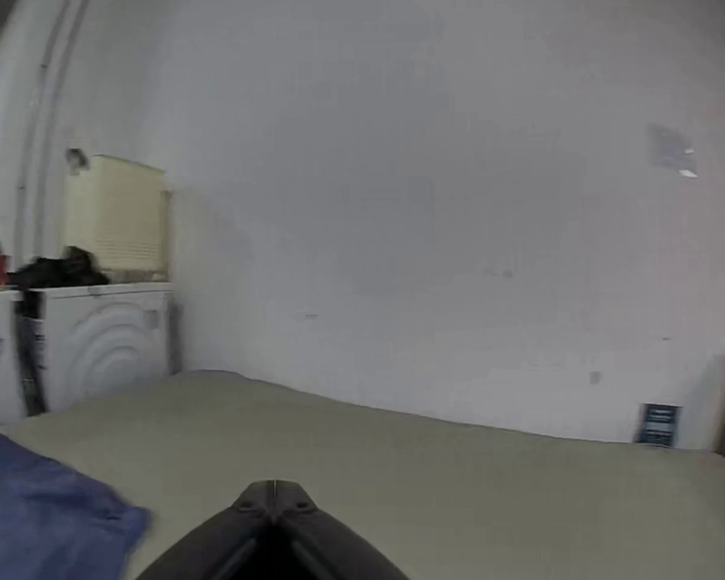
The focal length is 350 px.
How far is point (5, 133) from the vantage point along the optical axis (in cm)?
115.7

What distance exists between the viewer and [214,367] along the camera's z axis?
140.0cm

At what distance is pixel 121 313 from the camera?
0.912 m

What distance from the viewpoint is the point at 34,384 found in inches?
24.21

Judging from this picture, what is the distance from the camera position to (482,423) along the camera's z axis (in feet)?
3.388

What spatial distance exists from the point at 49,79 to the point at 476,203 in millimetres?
2202

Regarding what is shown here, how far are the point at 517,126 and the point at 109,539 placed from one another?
1435mm

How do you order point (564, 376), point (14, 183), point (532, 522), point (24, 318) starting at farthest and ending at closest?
1. point (14, 183)
2. point (564, 376)
3. point (24, 318)
4. point (532, 522)

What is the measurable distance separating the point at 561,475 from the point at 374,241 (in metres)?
0.890

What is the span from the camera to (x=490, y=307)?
3.429 ft

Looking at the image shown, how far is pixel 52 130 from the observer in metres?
1.204

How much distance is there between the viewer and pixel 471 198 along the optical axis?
1.070 m

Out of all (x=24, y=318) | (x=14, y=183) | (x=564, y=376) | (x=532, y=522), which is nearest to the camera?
(x=532, y=522)

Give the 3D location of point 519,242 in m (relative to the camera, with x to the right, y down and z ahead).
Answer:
(0.490, -0.153, 1.021)

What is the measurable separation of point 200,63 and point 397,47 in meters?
1.047

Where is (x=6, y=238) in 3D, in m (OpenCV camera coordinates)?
(-1.794, -0.354, 1.111)

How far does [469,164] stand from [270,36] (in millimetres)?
1091

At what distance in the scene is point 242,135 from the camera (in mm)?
1357

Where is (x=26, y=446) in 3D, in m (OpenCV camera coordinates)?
(-0.712, 0.329, 0.438)

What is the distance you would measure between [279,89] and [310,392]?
1254 millimetres

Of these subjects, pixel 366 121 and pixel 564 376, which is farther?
pixel 366 121

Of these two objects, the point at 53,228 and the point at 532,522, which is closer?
the point at 532,522

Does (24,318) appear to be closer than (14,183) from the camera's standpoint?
Yes
